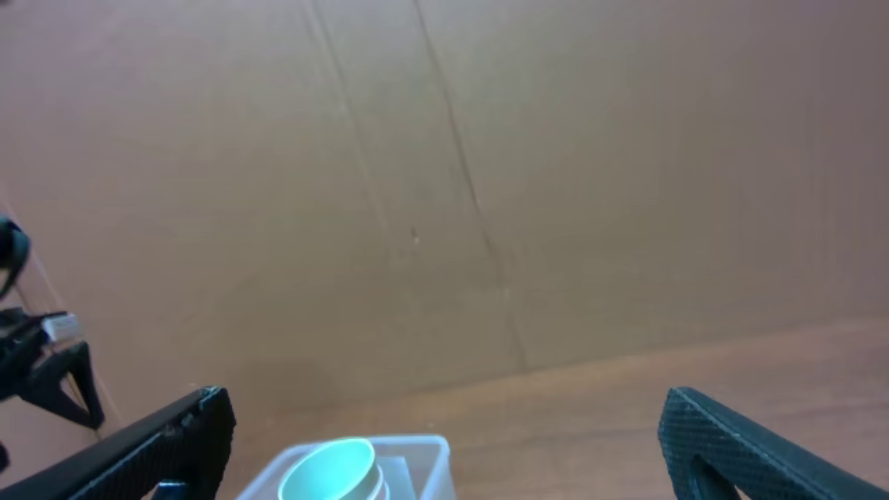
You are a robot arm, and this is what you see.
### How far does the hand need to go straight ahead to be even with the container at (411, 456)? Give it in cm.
Still 21.0 centimetres.

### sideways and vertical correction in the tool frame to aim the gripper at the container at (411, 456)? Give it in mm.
Shift 27 millimetres left and 257 millimetres down.

